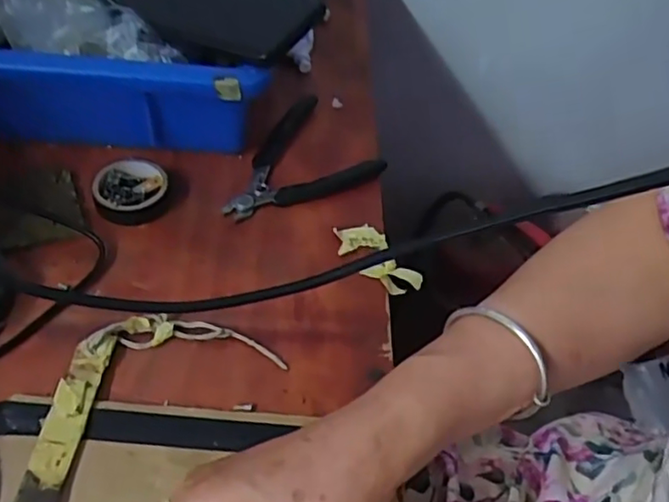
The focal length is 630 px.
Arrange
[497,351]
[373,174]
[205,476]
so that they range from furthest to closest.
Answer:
1. [373,174]
2. [497,351]
3. [205,476]

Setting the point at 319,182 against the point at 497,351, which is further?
the point at 319,182

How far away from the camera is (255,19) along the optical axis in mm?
488

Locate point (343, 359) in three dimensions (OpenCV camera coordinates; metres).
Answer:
(0.005, 0.061, 0.354)

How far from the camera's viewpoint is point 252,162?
441mm

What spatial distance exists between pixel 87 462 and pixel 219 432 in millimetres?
62

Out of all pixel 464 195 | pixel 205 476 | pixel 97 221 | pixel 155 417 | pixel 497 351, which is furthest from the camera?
pixel 464 195

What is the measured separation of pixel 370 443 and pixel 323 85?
329 mm

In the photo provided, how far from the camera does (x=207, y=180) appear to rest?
433 mm

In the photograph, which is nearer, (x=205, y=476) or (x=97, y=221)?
(x=205, y=476)

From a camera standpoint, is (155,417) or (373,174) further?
(373,174)

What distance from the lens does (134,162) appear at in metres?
0.418

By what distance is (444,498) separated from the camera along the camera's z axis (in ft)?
1.165

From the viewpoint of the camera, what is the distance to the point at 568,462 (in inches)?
15.40

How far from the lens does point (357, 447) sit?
240 mm

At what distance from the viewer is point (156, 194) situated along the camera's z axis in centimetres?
40.4

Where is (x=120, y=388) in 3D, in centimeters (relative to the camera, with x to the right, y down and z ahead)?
(-11.1, 7.2, 32.8)

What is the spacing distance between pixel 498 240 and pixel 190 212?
52.5 centimetres

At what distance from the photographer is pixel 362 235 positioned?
0.412m

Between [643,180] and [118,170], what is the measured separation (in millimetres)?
326

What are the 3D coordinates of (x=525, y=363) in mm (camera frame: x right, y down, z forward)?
(86, 51, 283)

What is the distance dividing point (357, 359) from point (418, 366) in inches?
3.53
